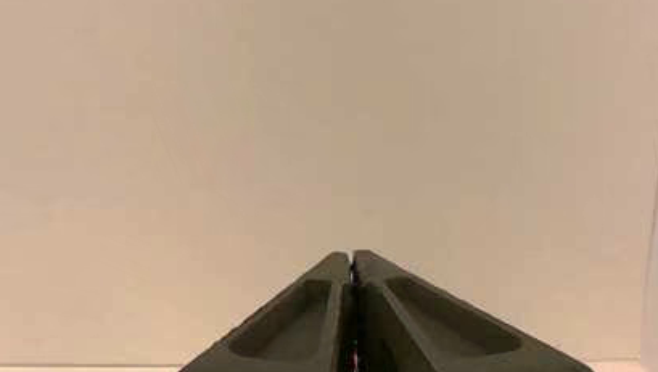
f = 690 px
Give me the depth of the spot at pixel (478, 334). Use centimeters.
about 9.8 cm

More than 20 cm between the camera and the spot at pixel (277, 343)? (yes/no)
no

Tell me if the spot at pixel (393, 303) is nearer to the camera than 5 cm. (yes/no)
no

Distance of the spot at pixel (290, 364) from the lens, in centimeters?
about 8.9 cm

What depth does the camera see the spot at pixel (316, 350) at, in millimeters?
about 94 mm

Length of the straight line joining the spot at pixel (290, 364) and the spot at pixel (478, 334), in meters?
about 0.028 m

